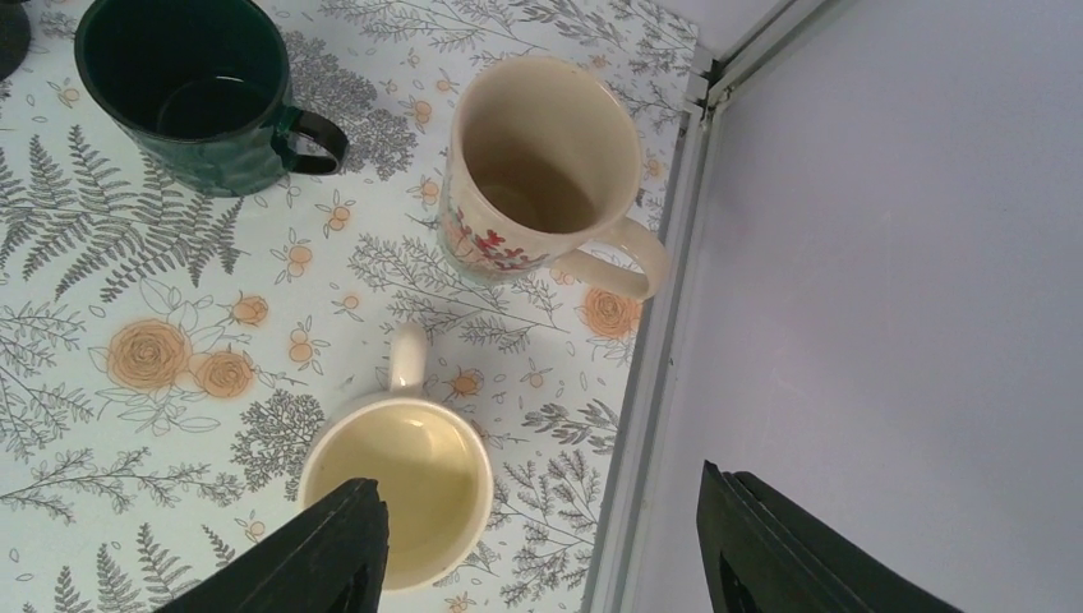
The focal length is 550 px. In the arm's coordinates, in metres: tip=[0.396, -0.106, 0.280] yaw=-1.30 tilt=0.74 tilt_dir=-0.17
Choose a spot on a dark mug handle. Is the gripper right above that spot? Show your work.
Dark mug handle: pixel (309, 124)
Going straight down, the gripper lands at: (408, 454)
Error right in the image ≈ -0.064 m
Error up in the image ≈ 0.171 m
Image right, in the arm's axes = (cos(yaw), sin(yaw)) = (cos(-1.30), sin(-1.30)) = (0.267, -0.964)
Image up, in the arm's axes = (-sin(yaw), cos(yaw)) = (0.964, 0.267)
Move = error right × image right + error up × image up = -0.064 × (0.267, -0.964) + 0.171 × (0.964, 0.267) = (0.148, 0.107) m
Target = tip + move = (0.396, -0.106) + (0.148, 0.107) = (0.544, 0.001) m
Length of the move = √(0.148² + 0.107²) = 0.183 m
Lined up (within 0.02 m)? 0.183 ≥ 0.02, so no
